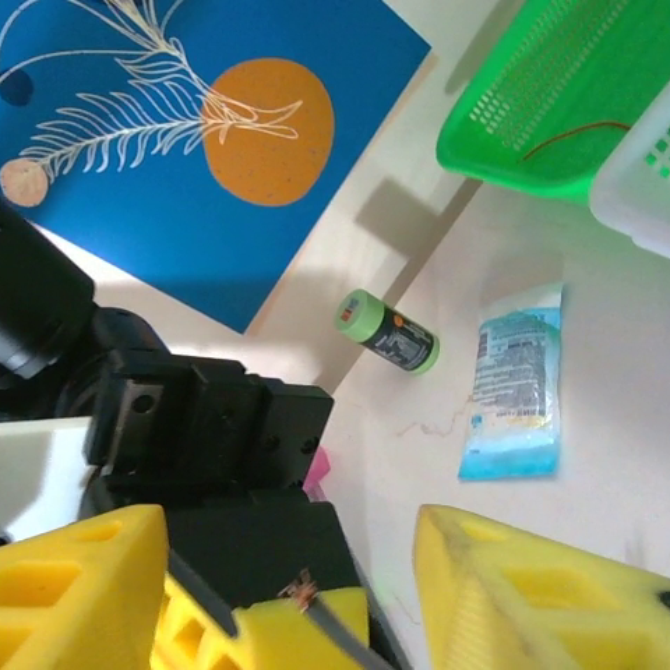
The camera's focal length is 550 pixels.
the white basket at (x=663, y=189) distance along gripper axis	11.9 in
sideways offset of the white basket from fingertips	9.9 in right
